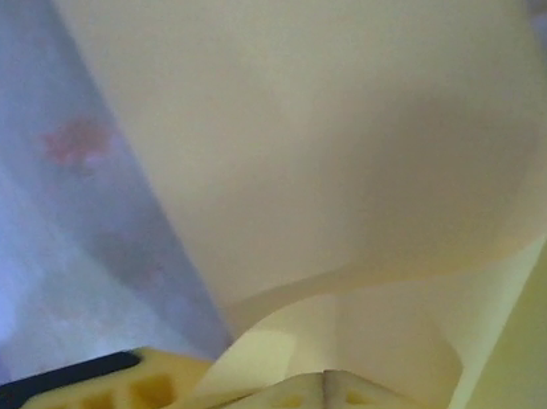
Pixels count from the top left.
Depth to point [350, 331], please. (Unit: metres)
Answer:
approximately 0.099 metres
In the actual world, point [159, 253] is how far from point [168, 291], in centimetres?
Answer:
approximately 1.4 centimetres
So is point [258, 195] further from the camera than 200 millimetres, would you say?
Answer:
no
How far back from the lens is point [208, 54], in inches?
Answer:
approximately 4.0 inches
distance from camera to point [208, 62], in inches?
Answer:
approximately 4.0 inches
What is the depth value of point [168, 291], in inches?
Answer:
approximately 6.3 inches
